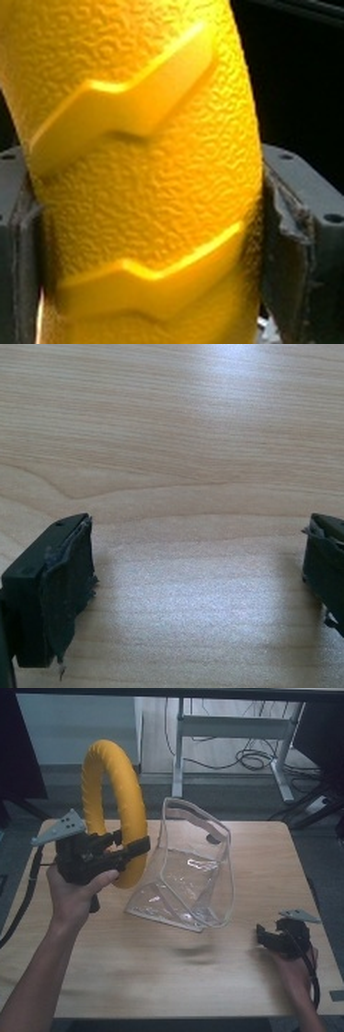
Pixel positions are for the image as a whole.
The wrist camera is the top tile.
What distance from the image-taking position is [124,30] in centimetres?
7.6

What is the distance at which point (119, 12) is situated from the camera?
0.249 ft

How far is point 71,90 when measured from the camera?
0.077 m

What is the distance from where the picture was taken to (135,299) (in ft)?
0.273

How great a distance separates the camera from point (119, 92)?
7.7 cm

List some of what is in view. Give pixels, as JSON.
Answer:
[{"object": "ring", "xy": [131, 180]}]

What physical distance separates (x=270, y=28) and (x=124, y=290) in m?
1.232

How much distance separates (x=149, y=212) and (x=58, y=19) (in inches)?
1.33

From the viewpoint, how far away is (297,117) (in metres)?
1.262

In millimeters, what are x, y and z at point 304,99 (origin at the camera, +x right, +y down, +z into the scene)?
(312, -174, 1244)

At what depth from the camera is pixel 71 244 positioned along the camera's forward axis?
0.276 feet

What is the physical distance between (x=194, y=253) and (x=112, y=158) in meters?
0.021

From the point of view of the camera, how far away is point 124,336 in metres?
0.085

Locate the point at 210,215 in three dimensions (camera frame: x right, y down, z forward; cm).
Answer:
(0.6, 0.7, 8.5)

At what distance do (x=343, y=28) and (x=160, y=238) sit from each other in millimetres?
1176
